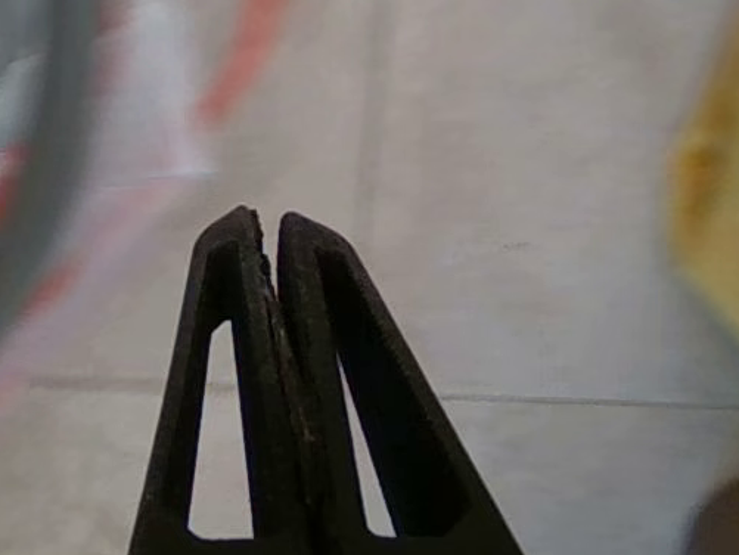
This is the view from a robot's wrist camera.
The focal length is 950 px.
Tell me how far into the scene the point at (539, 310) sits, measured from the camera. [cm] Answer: 53 cm.
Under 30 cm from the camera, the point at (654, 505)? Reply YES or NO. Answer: NO.
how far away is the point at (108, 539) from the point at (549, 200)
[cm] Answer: 30 cm.
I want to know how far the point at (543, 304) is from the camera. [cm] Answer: 53 cm.
